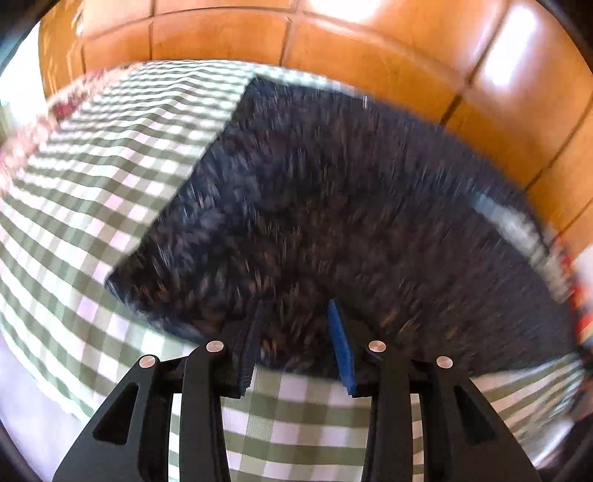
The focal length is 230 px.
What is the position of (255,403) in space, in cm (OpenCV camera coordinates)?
(-2.4, 9.7, 11.6)

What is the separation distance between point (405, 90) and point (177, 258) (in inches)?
22.98

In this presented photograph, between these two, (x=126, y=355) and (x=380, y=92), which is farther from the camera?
(x=380, y=92)

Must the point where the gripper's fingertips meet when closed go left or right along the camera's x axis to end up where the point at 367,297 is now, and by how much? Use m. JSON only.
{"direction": "right", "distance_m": 0.057}

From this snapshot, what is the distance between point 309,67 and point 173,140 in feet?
1.356

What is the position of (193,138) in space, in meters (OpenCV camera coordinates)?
(-0.119, -0.129, 0.230)

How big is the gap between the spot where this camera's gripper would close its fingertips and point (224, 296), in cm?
4.7

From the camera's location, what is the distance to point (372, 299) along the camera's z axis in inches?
6.55

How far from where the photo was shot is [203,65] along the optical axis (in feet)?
1.117

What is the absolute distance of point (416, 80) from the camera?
370 millimetres

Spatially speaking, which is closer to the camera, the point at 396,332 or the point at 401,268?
the point at 396,332

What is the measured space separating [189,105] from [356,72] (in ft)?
1.291

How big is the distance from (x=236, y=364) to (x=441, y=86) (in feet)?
2.083

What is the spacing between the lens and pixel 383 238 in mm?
197

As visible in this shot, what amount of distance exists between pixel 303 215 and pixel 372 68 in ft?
1.549

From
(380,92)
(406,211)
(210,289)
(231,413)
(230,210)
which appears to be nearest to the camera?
(231,413)

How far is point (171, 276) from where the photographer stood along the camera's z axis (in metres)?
0.138

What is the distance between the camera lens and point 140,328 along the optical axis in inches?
4.81

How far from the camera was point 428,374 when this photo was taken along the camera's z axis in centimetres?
6.2

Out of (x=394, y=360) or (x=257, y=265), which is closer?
(x=394, y=360)

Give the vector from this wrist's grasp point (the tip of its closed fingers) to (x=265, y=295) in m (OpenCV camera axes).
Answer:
(-0.019, -0.003, 0.019)

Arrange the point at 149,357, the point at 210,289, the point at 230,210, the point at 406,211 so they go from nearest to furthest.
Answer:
the point at 149,357
the point at 210,289
the point at 230,210
the point at 406,211

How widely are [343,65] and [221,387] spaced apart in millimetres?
601

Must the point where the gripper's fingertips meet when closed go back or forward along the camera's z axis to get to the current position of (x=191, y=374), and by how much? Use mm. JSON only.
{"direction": "back", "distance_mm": 70}

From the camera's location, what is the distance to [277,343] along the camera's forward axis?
0.443 ft

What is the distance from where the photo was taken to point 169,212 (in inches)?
6.51

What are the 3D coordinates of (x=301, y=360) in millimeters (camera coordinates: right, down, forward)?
(5, 72, 133)
